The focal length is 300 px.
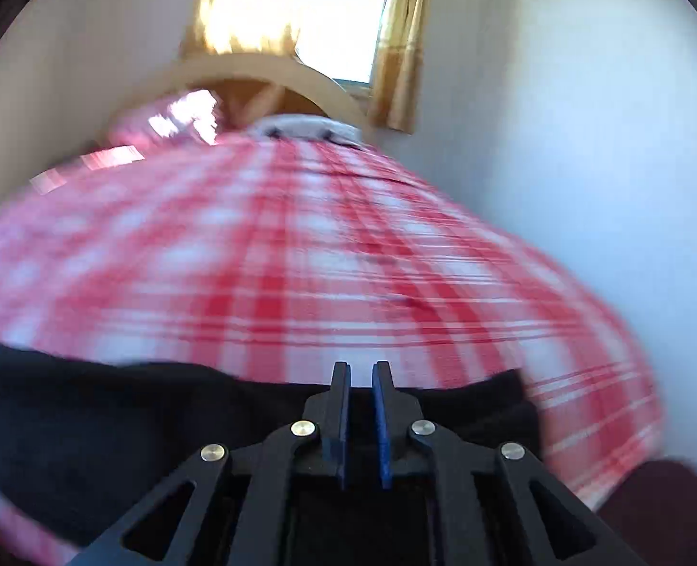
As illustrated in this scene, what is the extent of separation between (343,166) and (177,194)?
53.2 cm

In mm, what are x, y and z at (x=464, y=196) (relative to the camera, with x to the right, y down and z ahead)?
(798, -607, 1875)

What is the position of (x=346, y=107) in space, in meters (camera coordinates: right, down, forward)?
(-0.021, -1.066, 1.567)

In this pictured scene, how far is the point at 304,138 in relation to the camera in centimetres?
131.7

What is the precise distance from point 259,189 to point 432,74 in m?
1.663

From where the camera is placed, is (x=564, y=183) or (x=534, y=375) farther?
(x=564, y=183)

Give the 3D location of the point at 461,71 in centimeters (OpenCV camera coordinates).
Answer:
(76.3, -147.1, 153.0)

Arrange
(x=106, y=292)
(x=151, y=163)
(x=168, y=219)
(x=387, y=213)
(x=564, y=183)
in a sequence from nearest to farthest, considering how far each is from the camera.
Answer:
1. (x=106, y=292)
2. (x=168, y=219)
3. (x=387, y=213)
4. (x=151, y=163)
5. (x=564, y=183)

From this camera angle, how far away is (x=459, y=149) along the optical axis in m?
1.868

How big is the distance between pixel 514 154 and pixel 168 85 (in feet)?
6.971

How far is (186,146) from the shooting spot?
1.076 metres

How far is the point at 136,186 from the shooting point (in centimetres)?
60.6

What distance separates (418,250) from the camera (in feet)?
1.347

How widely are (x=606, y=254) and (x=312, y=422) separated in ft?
4.436

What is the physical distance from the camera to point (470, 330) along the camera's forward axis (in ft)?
0.790

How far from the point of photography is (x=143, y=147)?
1.007 meters

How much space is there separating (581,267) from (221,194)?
1.372m

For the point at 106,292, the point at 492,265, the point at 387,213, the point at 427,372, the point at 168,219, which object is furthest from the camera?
the point at 387,213

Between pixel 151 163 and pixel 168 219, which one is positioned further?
pixel 151 163

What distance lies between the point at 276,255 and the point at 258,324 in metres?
0.137

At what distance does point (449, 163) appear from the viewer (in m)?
1.914

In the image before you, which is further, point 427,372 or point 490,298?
point 490,298

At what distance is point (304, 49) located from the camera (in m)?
1.388
